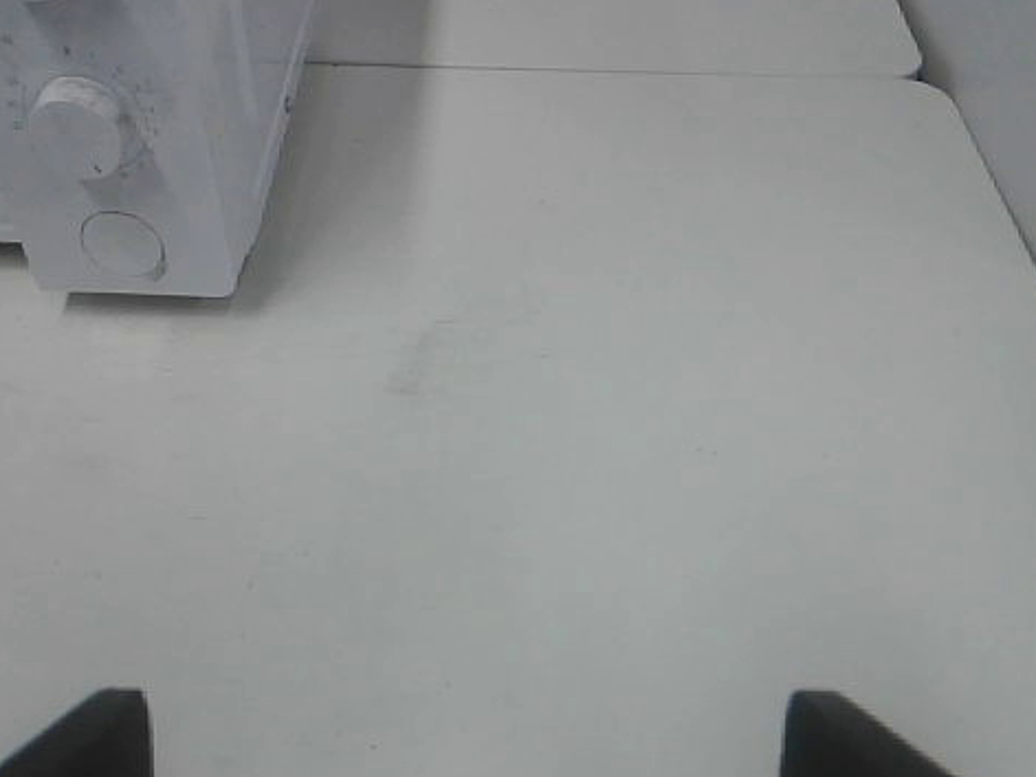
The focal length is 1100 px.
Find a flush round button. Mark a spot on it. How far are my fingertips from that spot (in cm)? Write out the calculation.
Where the fingertips would meet: at (471, 764), depth ≈ 12.0 cm
Flush round button: at (122, 245), depth ≈ 49.7 cm
Forward = object depth − fingertip depth = 49.7 − 12.0 = 37.7 cm
Right of the fingertips ≈ -15.7 cm
Down from the fingertips ≈ -13.6 cm
Distance = √(forward² + right² + down²) = √(37.7² + (-15.7)² + (-13.6)²) = 43.0 cm
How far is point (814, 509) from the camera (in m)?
0.460
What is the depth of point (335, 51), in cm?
70.8
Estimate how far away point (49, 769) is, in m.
0.095
